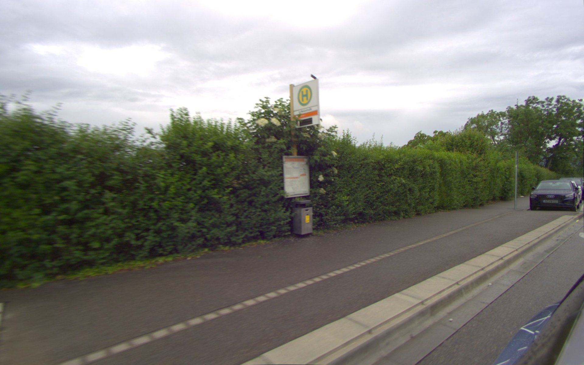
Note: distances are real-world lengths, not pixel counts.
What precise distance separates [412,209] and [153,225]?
346 inches

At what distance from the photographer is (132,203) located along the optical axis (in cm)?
466

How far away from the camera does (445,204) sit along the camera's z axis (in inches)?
494

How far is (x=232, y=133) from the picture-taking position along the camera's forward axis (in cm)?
551

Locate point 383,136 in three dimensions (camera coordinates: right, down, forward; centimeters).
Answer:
(328, -142, 1038)

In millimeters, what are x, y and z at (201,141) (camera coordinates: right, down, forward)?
(-1484, -619, 5159)

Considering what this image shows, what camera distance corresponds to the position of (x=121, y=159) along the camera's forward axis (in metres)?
4.41

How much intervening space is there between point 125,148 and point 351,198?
546cm

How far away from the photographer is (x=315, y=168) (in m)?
7.27

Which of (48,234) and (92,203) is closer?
(48,234)

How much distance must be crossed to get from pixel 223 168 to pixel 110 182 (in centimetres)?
178

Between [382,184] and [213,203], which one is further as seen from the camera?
[382,184]

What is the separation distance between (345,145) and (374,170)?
4.99 feet

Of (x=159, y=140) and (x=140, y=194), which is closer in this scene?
(x=140, y=194)

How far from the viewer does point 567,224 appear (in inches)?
360

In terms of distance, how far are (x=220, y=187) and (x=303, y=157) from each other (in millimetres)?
2265

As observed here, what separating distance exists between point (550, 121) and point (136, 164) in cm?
5333

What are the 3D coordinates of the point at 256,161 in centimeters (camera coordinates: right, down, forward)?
(-66, -35, 641)

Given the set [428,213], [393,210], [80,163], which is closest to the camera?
[80,163]

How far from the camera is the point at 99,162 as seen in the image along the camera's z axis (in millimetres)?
4222

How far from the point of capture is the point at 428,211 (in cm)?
1132

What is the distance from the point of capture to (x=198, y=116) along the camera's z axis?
5608 millimetres

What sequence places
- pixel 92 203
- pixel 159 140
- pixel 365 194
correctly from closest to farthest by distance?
pixel 92 203, pixel 159 140, pixel 365 194
